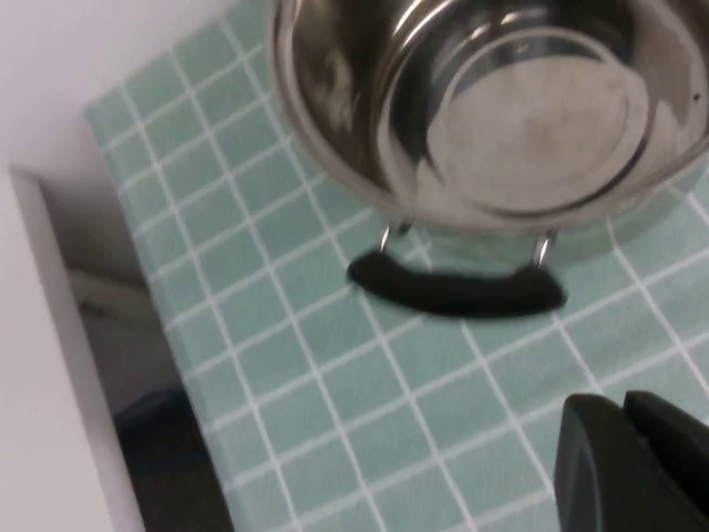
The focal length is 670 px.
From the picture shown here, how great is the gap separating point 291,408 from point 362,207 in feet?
0.469

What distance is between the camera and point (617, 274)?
391mm

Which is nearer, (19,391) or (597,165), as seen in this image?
(597,165)

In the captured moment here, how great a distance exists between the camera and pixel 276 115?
50.1cm

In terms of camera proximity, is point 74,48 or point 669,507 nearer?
point 669,507

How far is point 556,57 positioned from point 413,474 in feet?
0.918

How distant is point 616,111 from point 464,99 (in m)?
0.096

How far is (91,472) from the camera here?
1.569ft

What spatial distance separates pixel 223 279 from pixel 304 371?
94 mm

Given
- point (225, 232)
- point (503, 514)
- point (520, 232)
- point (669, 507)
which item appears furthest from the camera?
point (225, 232)

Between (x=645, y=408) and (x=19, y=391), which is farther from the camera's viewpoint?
(x=19, y=391)

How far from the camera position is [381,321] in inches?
17.01

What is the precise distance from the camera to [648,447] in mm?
92

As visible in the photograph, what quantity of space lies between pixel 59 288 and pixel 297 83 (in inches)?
12.33

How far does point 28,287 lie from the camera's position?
21.21 inches

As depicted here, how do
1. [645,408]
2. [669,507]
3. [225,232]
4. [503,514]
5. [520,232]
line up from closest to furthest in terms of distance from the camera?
[669,507], [645,408], [520,232], [503,514], [225,232]

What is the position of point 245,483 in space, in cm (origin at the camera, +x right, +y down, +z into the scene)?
(-6.8, 13.5, 43.5)

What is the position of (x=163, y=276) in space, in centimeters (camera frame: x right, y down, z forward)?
(-13.8, 0.1, 49.8)

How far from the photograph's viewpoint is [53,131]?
1.867 ft

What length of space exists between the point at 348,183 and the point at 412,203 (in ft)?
0.408

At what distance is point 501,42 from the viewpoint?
17.68 inches

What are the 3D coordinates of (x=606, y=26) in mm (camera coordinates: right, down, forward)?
(161, -157, 424)

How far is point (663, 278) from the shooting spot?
382 mm
